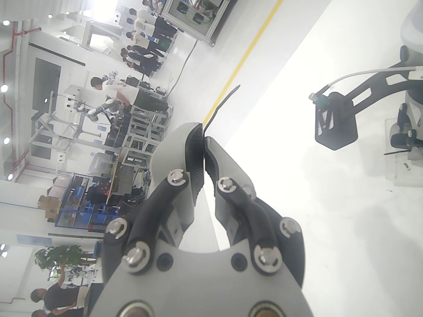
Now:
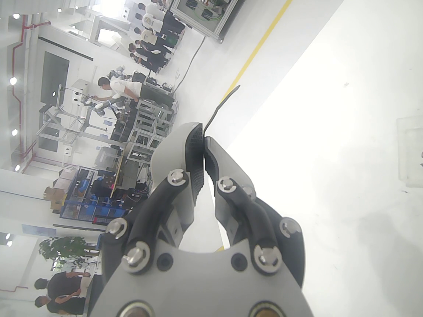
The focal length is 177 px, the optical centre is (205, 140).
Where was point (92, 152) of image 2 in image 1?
[86, 159]
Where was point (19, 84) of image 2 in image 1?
[10, 91]
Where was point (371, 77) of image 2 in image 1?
[355, 80]
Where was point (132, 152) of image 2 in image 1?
[127, 158]
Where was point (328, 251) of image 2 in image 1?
[319, 251]
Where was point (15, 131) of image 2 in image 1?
[7, 139]
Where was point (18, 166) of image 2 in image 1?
[10, 175]
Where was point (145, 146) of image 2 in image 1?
[140, 151]
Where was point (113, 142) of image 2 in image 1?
[107, 148]
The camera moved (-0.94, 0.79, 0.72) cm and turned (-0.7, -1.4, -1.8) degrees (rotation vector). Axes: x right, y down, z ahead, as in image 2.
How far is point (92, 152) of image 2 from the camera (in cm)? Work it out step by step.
Same point in image 1: (86, 159)
Lens distortion: small
Corrected for the turn = (86, 159) rotated by (0.7, 1.4, 1.8) degrees = (92, 153)
Disparity in y = 153 - 152 = 1 px, too small to triangulate
Depth by eye ≈ 534.3 cm
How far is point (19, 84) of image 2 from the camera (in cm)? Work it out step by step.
Same point in image 1: (10, 91)
Lens distortion: too large to triangulate
Depth by eye ≈ 487.0 cm
